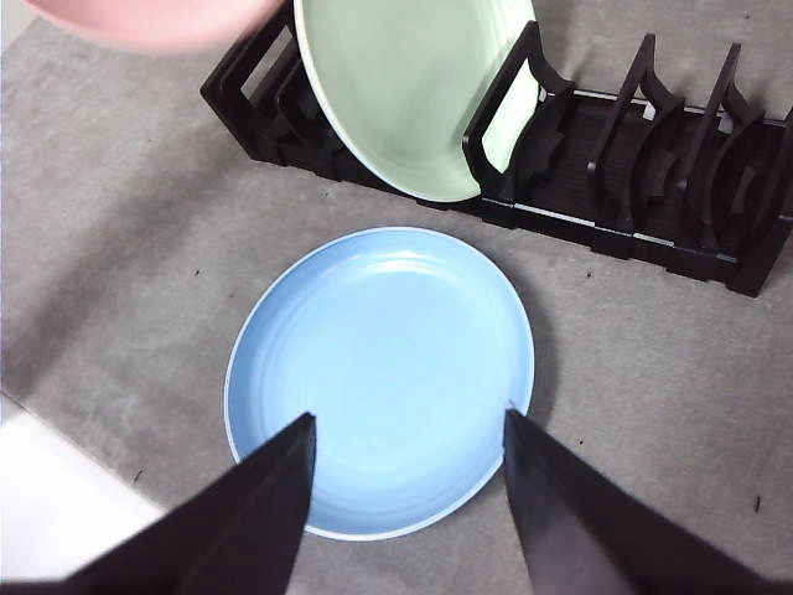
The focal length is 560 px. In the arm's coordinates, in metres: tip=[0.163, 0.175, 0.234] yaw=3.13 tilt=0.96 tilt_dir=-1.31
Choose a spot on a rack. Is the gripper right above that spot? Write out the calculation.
Rack: pixel (644, 163)
Going straight down, the gripper lands at: (545, 548)
Error right in the picture ≈ 0.092 m
Error up in the picture ≈ 0.222 m
Picture right, in the arm's axes = (cos(yaw), sin(yaw)) = (cos(3.13), sin(3.13)) = (-1.000, 0.012)
Picture up, in the arm's axes = (-sin(yaw), cos(yaw)) = (-0.012, -1.000)
Move = error right · picture right + error up · picture up = 0.092 · (-1.000, 0.012) + 0.222 · (-0.012, -1.000) = (-0.095, -0.221) m
New position = tip + move = (0.163, 0.175) + (-0.095, -0.221) = (0.068, -0.046) m
Length of the move = √((-0.095)² + (-0.221)²) = 0.241 m
Lined up (within 0.02 m)? 0.241 ≥ 0.02, so no
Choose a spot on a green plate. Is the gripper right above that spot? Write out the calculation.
Green plate: pixel (410, 87)
Going straight down, the gripper lands at: (545, 548)
Error right in the picture ≈ -0.043 m
Error up in the picture ≈ 0.268 m
Picture right, in the arm's axes = (cos(yaw), sin(yaw)) = (cos(3.13), sin(3.13)) = (-1.000, 0.012)
Picture up, in the arm's axes = (-sin(yaw), cos(yaw)) = (-0.012, -1.000)
Move = error right · picture right + error up · picture up = -0.043 · (-1.000, 0.012) + 0.268 · (-0.012, -1.000) = (0.040, -0.269) m
New position = tip + move = (0.163, 0.175) + (0.040, -0.269) = (0.203, -0.094) m
Length of the move = √(0.040² + (-0.269)²) = 0.272 m
Lined up (within 0.02 m)? 0.272 ≥ 0.02, so no
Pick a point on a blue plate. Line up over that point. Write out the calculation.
Blue plate: pixel (377, 372)
Going straight down, the gripper lands at: (545, 548)
Error right in the picture ≈ -0.092 m
Error up in the picture ≈ 0.104 m
Picture right, in the arm's axes = (cos(yaw), sin(yaw)) = (cos(3.13), sin(3.13)) = (-1.000, 0.012)
Picture up, in the arm's axes = (-sin(yaw), cos(yaw)) = (-0.012, -1.000)
Move = error right · picture right + error up · picture up = -0.092 · (-1.000, 0.012) + 0.104 · (-0.012, -1.000) = (0.091, -0.105) m
New position = tip + move = (0.163, 0.175) + (0.091, -0.105) = (0.254, 0.070) m
Length of the move = √(0.091² + (-0.105)²) = 0.139 m
Lined up already (within 0.02 m)? 0.139 ≥ 0.02, so no
